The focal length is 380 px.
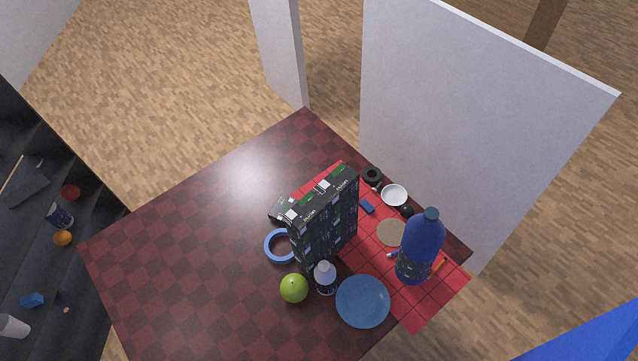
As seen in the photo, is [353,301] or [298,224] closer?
[298,224]

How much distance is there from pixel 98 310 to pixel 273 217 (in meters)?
1.145

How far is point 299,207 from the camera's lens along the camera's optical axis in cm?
80.9

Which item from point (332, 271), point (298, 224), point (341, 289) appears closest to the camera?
point (298, 224)

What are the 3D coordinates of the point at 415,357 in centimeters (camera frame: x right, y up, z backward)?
(38.8, -71.1, -152.1)

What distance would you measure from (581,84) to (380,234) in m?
0.602

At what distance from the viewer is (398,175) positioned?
5.716 ft

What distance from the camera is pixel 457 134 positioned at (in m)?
1.267

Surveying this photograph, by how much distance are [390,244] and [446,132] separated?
0.484 meters

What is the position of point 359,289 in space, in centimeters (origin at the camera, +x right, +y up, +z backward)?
(10.6, -28.8, -99.8)

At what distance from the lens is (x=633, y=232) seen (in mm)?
1759

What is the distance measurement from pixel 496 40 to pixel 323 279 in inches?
29.03

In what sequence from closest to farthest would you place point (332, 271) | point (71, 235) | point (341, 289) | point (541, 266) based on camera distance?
point (332, 271) < point (341, 289) < point (71, 235) < point (541, 266)

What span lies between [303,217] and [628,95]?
242.3 centimetres

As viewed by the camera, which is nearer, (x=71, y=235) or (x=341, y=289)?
(x=341, y=289)

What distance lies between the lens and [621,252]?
171.0 cm

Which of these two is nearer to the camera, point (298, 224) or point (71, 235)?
point (298, 224)

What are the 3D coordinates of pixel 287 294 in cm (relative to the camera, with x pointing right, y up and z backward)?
(-7.8, -28.5, -95.0)

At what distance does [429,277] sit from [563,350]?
31.8 centimetres

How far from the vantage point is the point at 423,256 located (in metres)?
0.839

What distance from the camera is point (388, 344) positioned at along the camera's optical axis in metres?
1.555

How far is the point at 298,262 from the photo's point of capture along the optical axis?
3.253 feet

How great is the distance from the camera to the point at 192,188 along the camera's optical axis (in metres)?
1.224
